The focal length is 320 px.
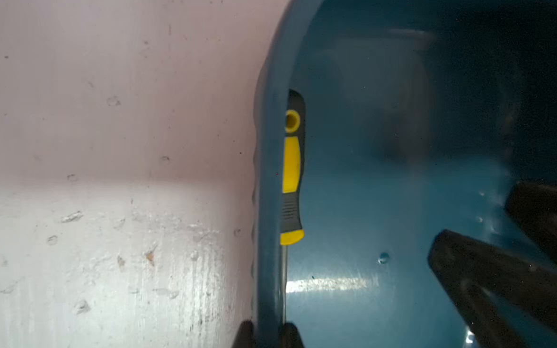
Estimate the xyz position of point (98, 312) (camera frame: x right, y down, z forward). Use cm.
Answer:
(-7.8, 5.6, 13.5)

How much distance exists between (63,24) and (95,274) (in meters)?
0.09

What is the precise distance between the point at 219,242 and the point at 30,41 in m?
0.10

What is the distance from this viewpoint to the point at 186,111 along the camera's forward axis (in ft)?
0.41

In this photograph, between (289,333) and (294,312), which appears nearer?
(289,333)

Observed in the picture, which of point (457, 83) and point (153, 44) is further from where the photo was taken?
point (457, 83)

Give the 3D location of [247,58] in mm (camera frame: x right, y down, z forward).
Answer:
(-13, -45, 129)

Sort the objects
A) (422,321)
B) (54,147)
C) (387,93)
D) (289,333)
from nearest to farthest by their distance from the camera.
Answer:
(289,333)
(54,147)
(387,93)
(422,321)

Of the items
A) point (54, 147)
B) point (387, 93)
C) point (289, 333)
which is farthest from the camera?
point (387, 93)

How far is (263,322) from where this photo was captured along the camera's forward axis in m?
0.09

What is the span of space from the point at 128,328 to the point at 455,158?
17.5 centimetres

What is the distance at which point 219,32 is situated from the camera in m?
0.12

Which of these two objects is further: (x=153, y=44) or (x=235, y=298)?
(x=235, y=298)

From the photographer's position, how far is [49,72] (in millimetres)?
110

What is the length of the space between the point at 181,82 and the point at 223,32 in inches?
0.98

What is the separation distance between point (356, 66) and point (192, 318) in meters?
0.13

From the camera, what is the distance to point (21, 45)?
4.16 inches

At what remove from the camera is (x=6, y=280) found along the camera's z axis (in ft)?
0.40

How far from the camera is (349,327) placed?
17.4 cm

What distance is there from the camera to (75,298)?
0.13 meters

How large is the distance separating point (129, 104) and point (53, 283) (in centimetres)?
7.6

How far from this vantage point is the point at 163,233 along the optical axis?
5.34 inches

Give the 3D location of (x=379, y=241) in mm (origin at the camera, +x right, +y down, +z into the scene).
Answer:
(51, 32, 167)
